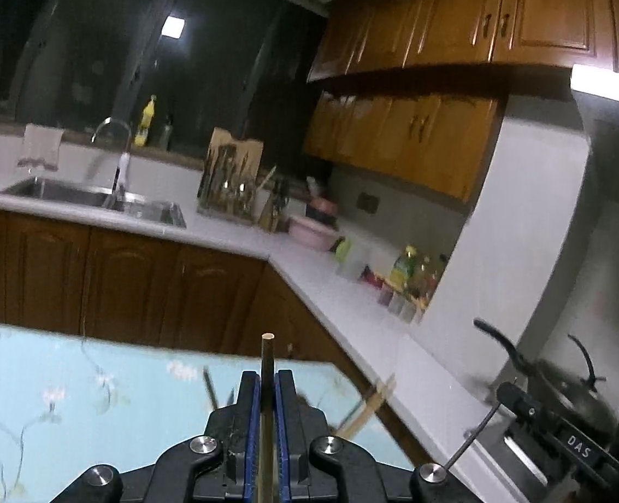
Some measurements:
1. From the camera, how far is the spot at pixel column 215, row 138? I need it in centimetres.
157
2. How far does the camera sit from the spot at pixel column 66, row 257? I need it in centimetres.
103
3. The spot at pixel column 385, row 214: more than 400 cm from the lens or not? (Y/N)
N
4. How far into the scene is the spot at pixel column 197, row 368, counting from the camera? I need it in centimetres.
58
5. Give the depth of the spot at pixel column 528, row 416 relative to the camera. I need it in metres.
0.20
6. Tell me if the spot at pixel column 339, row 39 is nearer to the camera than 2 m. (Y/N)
Y
